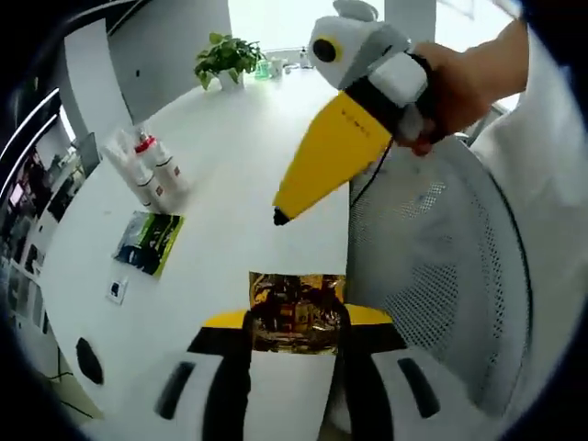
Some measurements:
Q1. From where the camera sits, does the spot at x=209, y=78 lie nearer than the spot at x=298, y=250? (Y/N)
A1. N.

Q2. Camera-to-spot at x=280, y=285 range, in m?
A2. 0.12 m.

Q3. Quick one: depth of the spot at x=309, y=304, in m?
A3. 0.11 m.

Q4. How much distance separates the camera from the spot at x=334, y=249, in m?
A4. 0.25 m.

